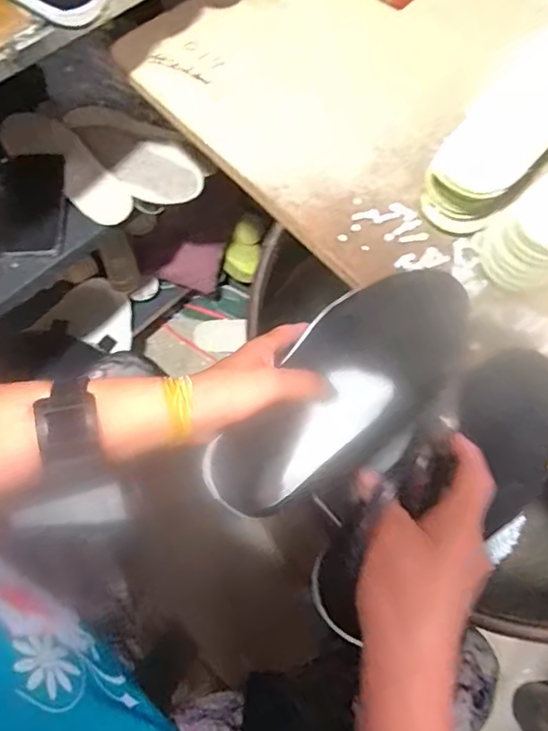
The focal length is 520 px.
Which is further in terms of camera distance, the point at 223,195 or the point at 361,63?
the point at 223,195

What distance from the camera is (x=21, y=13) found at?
471 mm

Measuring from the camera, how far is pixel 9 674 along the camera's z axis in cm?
22.2

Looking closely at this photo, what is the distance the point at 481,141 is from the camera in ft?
1.591

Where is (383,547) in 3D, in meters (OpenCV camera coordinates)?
(0.055, 0.093, 0.274)

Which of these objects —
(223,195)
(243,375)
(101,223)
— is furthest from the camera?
(223,195)

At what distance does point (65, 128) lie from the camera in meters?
0.775

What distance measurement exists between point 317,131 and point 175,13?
0.228 meters

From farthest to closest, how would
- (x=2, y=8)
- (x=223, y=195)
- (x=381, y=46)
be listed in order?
(x=223, y=195), (x=381, y=46), (x=2, y=8)

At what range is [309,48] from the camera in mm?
610

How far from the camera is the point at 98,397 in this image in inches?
13.00

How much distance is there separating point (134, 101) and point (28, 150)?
0.175 meters

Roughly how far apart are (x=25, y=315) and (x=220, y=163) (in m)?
0.666

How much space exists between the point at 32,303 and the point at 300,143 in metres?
0.621

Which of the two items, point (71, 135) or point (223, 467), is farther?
point (71, 135)

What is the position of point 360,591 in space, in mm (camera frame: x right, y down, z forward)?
(44, 115, 271)

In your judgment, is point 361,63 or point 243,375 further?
point 361,63

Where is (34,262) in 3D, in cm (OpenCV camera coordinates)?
(-33.4, -14.4, 70.8)

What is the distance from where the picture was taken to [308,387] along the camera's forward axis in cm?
36.8

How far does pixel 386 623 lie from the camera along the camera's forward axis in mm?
261

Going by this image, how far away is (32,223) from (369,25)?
0.514m

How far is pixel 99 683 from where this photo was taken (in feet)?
0.827

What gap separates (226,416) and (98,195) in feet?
1.775
